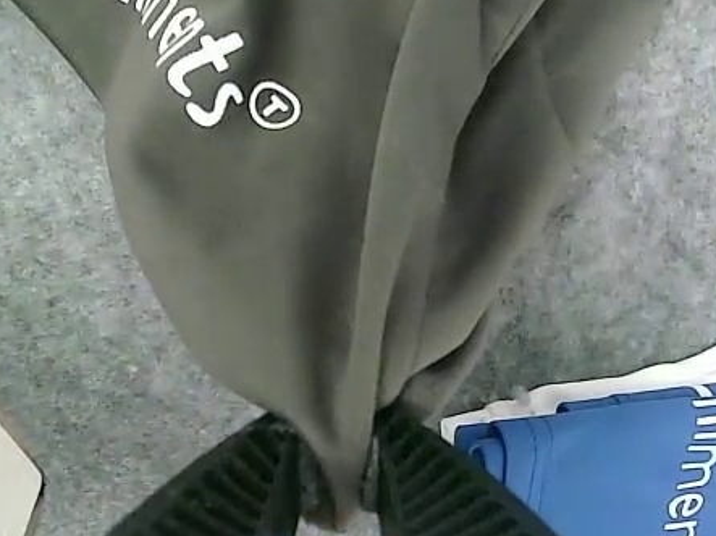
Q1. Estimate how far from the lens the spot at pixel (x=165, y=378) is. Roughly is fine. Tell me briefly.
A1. Along the camera's viewing axis, the spot at pixel (x=165, y=378) is 25 centimetres out.

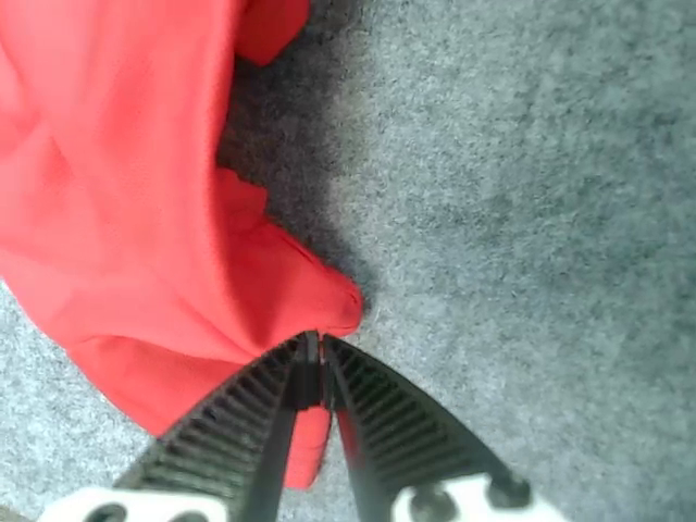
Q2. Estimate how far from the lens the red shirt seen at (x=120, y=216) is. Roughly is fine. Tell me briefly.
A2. Along the camera's viewing axis, the red shirt seen at (x=120, y=216) is 16 centimetres out.

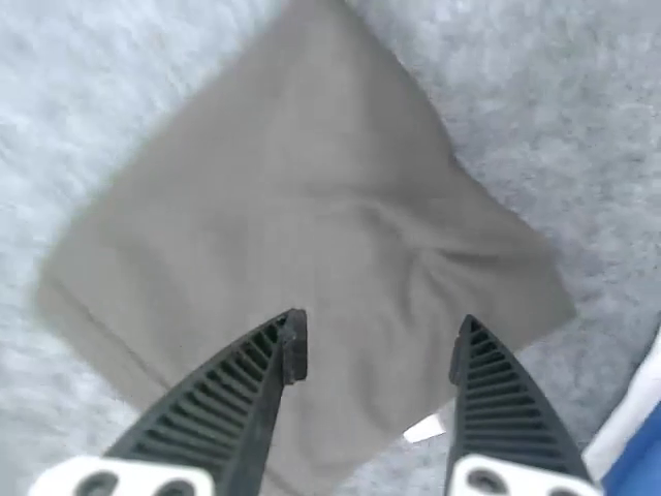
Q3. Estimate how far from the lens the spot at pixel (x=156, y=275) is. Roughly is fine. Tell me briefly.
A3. Along the camera's viewing axis, the spot at pixel (x=156, y=275) is 22 centimetres out.

